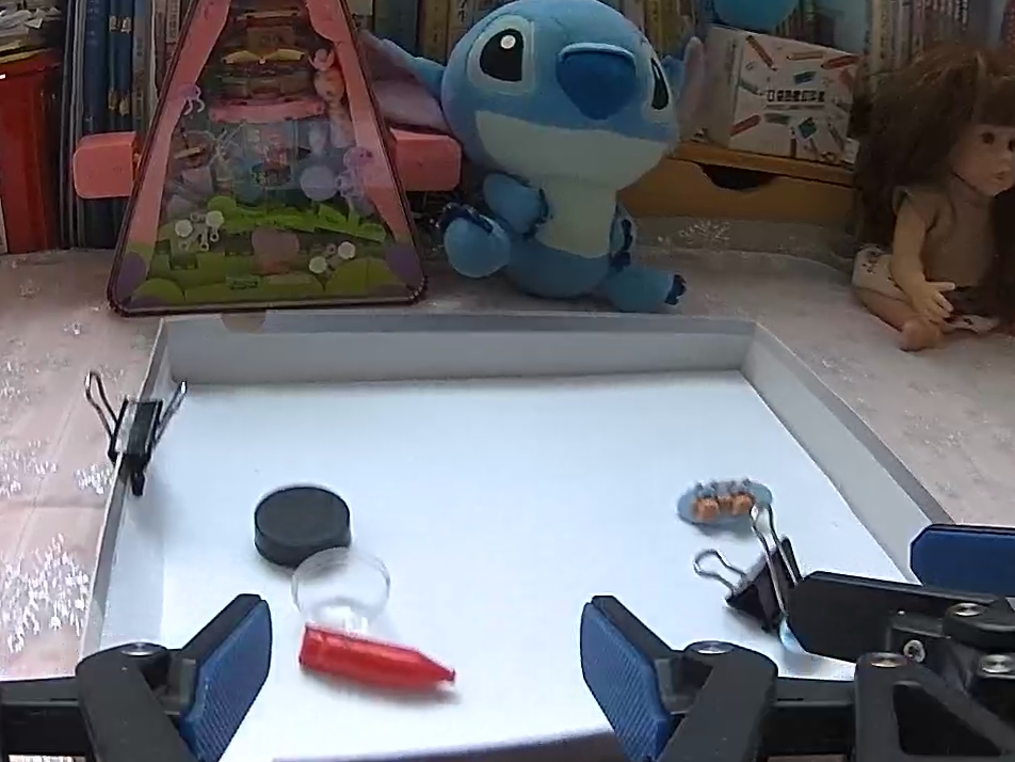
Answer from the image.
To widen the gap between the black disc and the black binder clip, which way in the picture should the black disc be slid, right or left? -> Left.
If the black disc and the black binder clip were packed in a box in reverse order from how the photo shows them, which side would the black disc be on, right or left? -> Right.
Would the white tray located at x=842, y=430 be on the left or right hand side of a person facing the camera head-on? -> Left.
